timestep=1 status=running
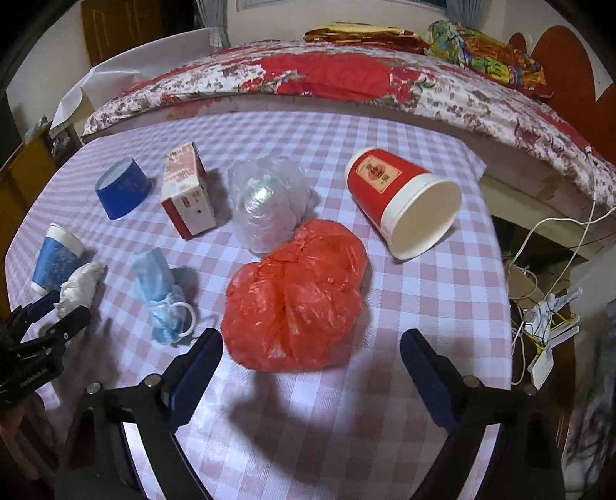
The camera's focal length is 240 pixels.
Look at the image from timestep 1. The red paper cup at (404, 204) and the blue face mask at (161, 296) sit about 0.172 metres from each other.
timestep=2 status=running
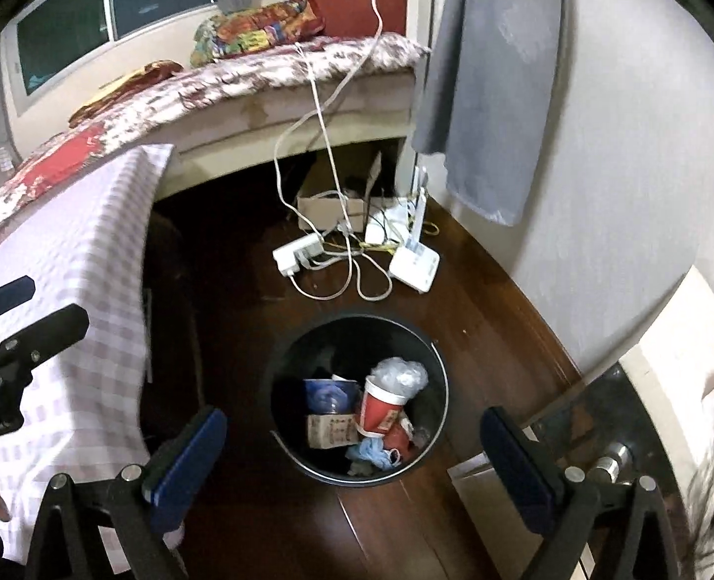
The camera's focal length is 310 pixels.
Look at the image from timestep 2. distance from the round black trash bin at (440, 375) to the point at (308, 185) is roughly 0.756 metres
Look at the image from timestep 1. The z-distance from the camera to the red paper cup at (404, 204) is 0.133 metres.
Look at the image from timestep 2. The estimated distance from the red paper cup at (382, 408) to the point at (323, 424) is 0.088 metres.
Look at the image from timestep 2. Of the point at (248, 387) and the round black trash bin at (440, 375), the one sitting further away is the point at (248, 387).
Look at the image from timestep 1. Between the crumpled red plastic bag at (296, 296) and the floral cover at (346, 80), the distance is 0.389 metres.
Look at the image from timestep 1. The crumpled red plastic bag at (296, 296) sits 0.115 metres from the camera.
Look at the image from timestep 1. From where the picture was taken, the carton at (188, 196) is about 0.169 metres away.
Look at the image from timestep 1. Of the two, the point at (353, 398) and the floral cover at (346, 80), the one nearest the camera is the point at (353, 398).
